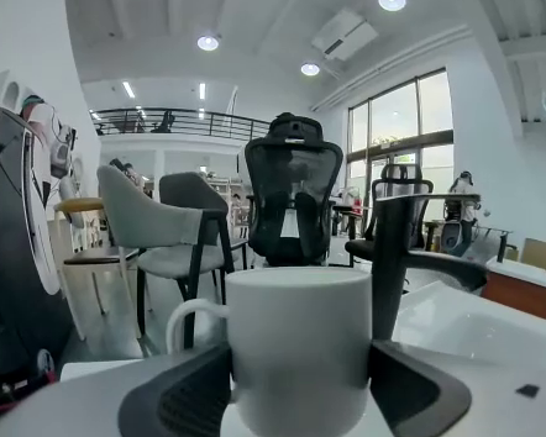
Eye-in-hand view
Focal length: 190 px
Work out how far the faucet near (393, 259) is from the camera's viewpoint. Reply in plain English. The depth is 0.17 m.
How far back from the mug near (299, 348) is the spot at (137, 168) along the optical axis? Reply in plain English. I'd say 4.89 m.
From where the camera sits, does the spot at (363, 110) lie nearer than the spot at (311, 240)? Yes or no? No
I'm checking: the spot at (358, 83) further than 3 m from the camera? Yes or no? Yes
